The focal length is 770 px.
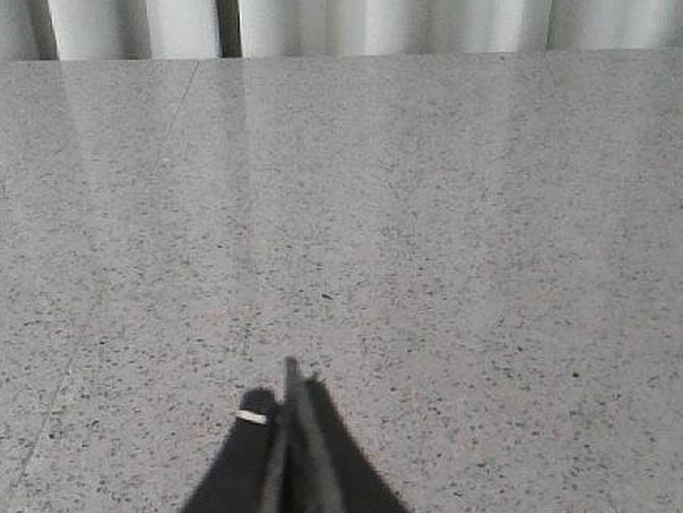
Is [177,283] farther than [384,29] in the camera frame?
No

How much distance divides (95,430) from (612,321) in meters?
0.251

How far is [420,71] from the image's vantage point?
2.221 feet

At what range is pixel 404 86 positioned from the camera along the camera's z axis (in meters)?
0.650

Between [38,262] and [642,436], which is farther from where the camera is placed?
[38,262]

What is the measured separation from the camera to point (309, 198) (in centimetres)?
49.7

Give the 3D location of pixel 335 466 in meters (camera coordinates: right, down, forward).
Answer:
(-0.001, 0.024, 0.089)

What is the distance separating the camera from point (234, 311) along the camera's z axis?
15.77 inches

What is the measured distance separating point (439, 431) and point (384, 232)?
0.507ft

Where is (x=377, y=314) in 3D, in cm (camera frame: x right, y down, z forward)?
(1.8, 3.0, 39.9)

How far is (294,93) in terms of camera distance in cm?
64.0

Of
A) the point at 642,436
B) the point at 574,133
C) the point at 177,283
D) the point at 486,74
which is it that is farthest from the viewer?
the point at 486,74

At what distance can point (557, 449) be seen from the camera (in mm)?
329

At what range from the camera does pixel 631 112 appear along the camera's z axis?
23.52 inches

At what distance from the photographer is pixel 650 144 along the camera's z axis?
55.5 cm

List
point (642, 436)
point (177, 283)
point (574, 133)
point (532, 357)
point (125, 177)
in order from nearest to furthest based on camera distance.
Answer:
point (642, 436)
point (532, 357)
point (177, 283)
point (125, 177)
point (574, 133)

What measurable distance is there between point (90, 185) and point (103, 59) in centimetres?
24.8

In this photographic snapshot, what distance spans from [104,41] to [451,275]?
458 millimetres

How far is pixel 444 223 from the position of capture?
1.548 feet

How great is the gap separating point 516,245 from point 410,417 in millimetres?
150

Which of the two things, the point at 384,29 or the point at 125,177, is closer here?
the point at 125,177

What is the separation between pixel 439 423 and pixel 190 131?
33.3cm

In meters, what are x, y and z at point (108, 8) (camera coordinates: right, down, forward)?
(-0.217, -0.231, 0.705)
